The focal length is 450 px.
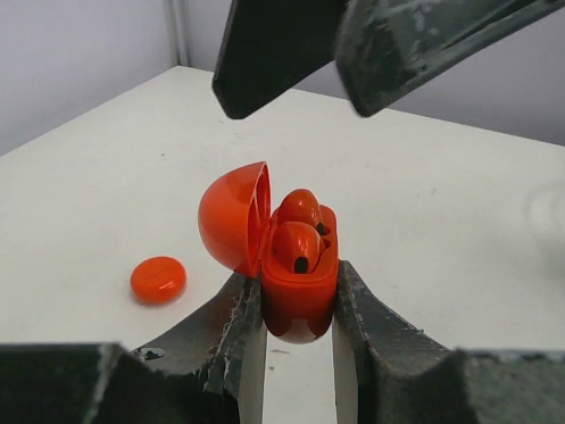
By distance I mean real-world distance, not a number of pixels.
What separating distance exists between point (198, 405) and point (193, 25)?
0.900 metres

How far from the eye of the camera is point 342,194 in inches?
20.90

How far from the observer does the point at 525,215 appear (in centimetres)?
50.1

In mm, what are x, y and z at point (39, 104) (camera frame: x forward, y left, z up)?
(649, 348, 155)

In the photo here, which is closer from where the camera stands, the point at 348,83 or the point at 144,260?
the point at 348,83

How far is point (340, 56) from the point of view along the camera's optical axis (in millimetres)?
77

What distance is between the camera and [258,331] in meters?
0.113

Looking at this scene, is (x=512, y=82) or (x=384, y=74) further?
(x=512, y=82)

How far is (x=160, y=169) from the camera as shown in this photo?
573mm

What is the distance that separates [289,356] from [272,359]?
0.014m

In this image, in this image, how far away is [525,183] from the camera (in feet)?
1.810

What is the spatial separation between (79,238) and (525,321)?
1.447 feet

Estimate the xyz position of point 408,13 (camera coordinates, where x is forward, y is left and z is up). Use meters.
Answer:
(0.077, -0.022, 0.035)

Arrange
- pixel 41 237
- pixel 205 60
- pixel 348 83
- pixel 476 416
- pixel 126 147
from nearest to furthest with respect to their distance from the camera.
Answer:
pixel 476 416 < pixel 348 83 < pixel 41 237 < pixel 126 147 < pixel 205 60

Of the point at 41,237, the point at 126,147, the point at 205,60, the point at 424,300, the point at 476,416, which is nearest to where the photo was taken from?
the point at 476,416

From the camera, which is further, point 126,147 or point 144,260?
point 126,147

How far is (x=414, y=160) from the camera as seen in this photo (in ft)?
1.944

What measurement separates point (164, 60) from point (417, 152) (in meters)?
0.523

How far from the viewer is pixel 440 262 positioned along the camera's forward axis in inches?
17.35

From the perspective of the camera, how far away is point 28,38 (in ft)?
1.998

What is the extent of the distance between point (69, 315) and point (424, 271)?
0.327 meters

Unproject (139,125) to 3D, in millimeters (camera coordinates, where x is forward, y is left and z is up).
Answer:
(668, 211, 128)

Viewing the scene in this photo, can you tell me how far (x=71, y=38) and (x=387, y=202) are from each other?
52.0 centimetres
